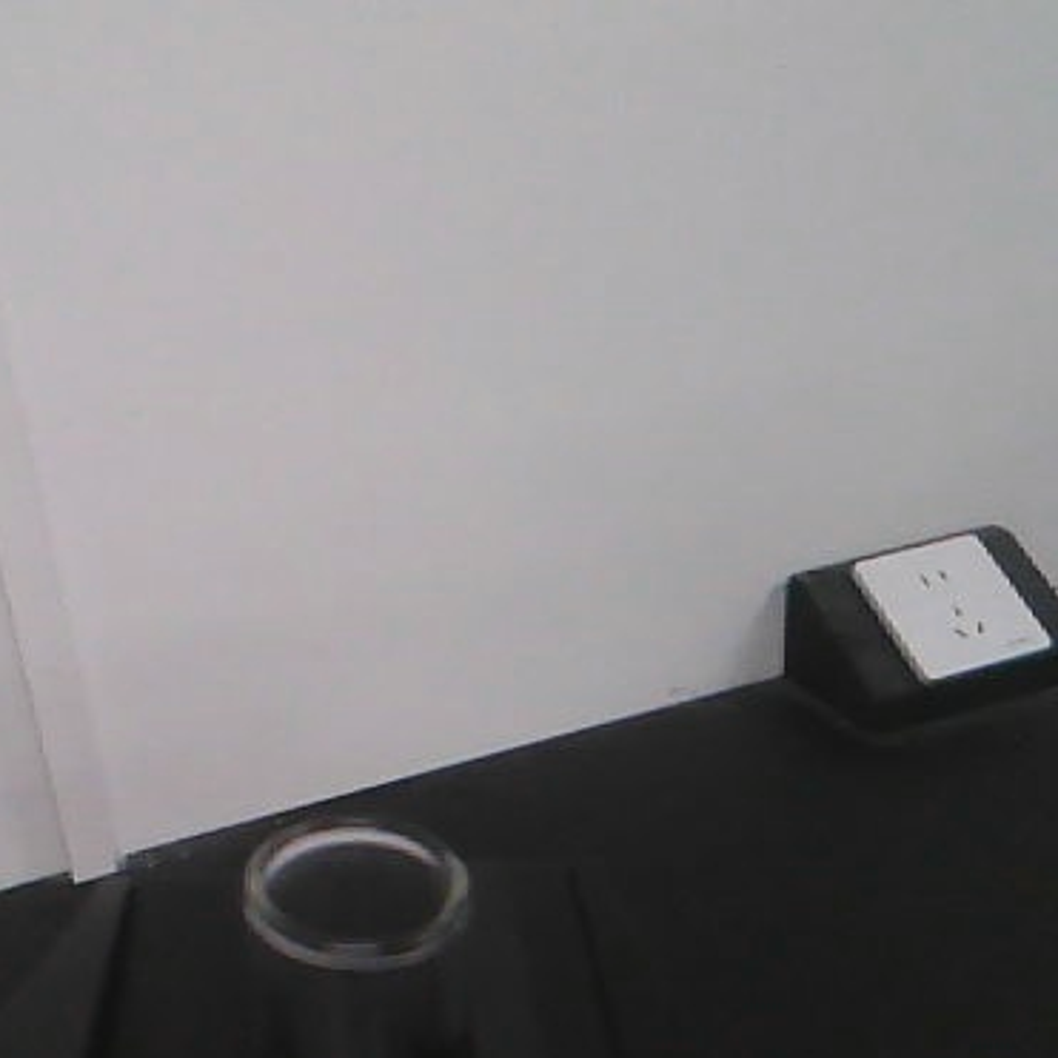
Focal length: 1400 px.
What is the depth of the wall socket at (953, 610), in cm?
85.0
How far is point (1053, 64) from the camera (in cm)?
78.1
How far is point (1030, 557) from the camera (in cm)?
86.2
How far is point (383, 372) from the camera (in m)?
0.718
